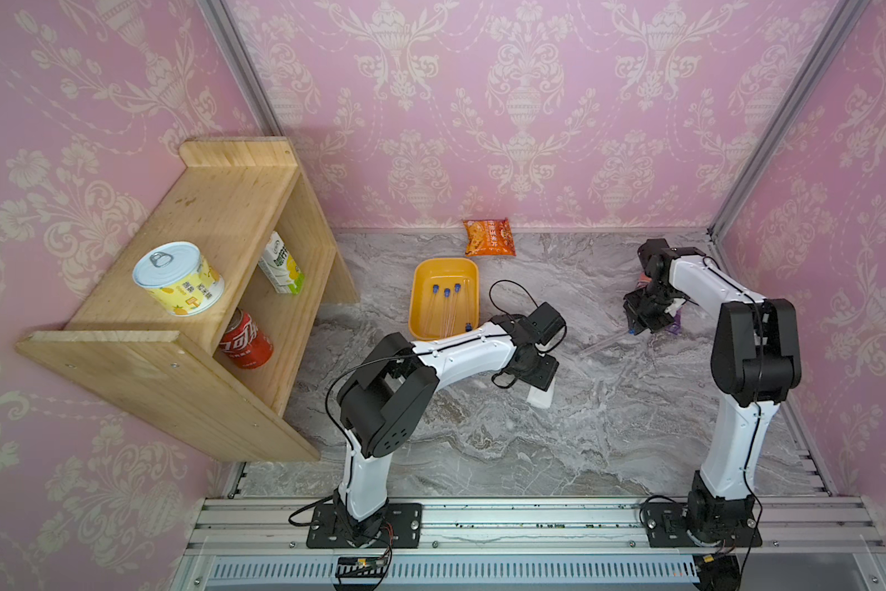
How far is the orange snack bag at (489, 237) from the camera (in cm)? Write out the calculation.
Opposite edges: (465, 238), (513, 236)
Actual span ≈ 13.9 cm
Apparent span = √((513 − 465)² + (238 − 236)²) = 48 px
Focal length ≈ 410 px
Distance from the camera = focal length × actual span / apparent span = 410 × 13.9 / 48 = 118.7 cm
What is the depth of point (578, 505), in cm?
78.5
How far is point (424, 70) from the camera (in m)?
0.897
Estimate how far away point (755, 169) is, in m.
1.061
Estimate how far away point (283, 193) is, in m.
0.693
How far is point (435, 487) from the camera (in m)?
0.800
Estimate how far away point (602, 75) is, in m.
0.904
